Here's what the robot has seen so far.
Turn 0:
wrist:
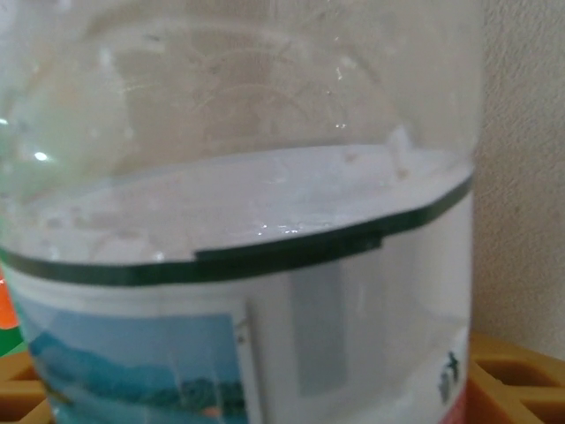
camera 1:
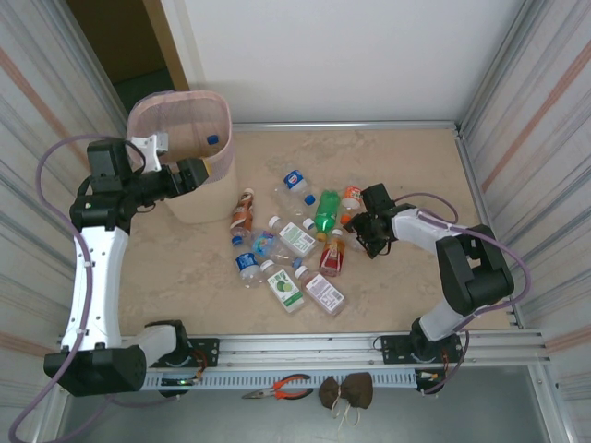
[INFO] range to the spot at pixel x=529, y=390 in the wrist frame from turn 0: 5.9 cm.
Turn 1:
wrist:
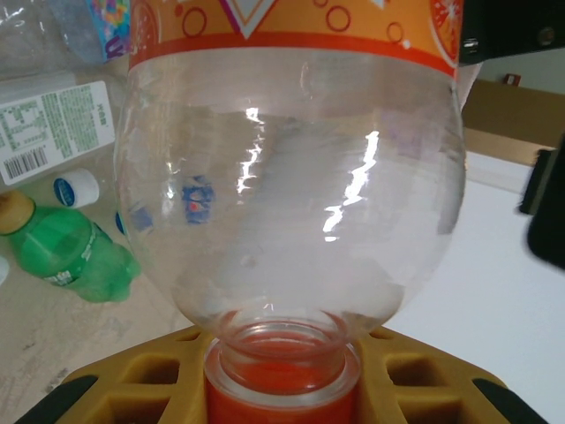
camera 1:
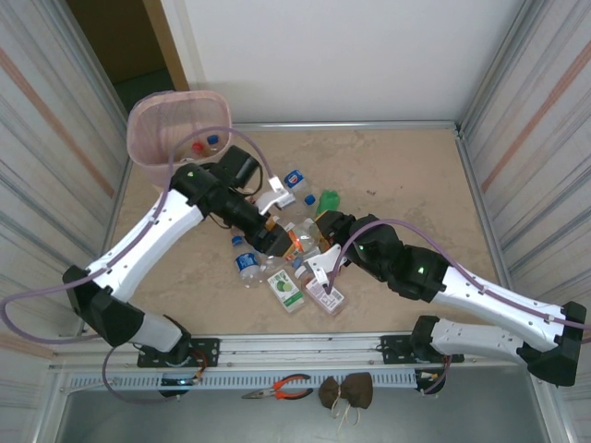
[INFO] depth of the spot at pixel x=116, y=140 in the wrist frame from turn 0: 10.2 cm.
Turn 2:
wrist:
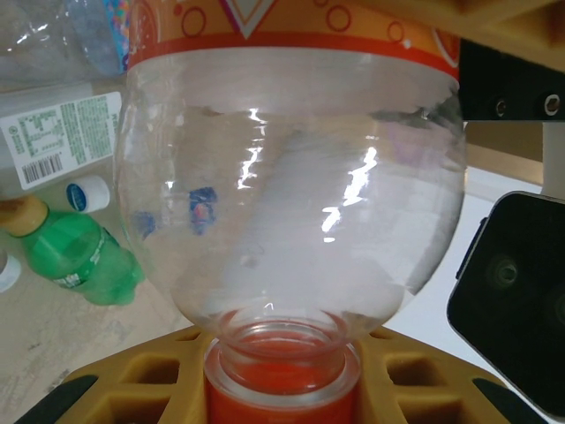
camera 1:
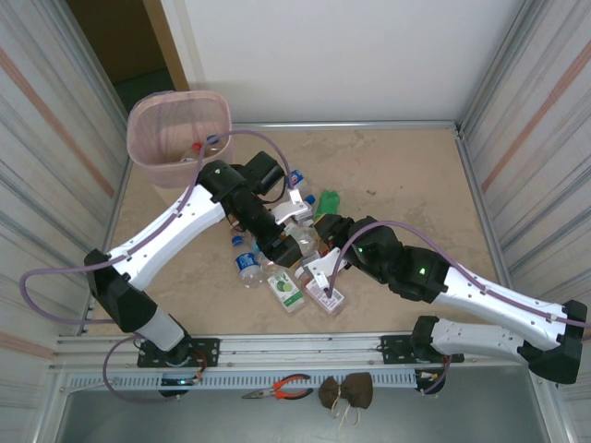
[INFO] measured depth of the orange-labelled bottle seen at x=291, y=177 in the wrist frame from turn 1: 4.9 cm.
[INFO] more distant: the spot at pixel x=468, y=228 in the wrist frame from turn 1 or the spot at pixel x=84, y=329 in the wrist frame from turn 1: The spot at pixel x=468, y=228 in the wrist frame from turn 1.
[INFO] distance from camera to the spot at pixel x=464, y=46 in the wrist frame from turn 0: 6.4 cm.
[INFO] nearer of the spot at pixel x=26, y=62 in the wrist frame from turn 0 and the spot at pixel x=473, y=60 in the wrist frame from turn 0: The spot at pixel x=473, y=60 in the wrist frame from turn 0.
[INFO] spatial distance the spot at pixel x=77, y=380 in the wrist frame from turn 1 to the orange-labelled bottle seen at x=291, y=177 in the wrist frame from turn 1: 5.0 cm.
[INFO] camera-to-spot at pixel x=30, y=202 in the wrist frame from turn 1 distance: 25.4 cm.
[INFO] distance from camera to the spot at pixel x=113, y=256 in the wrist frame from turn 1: 33.2 cm.
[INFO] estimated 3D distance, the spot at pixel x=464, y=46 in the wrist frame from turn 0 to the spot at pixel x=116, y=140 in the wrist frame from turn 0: 9.1 cm.
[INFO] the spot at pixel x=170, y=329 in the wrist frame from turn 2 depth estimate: 57.8 cm.
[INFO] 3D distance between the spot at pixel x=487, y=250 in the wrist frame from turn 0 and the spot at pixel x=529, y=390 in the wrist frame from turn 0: 2.8 cm.
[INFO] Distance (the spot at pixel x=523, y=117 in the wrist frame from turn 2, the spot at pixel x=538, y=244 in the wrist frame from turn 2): 3.2 cm.
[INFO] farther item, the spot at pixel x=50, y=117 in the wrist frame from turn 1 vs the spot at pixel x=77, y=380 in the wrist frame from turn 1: The spot at pixel x=50, y=117 in the wrist frame from turn 1.
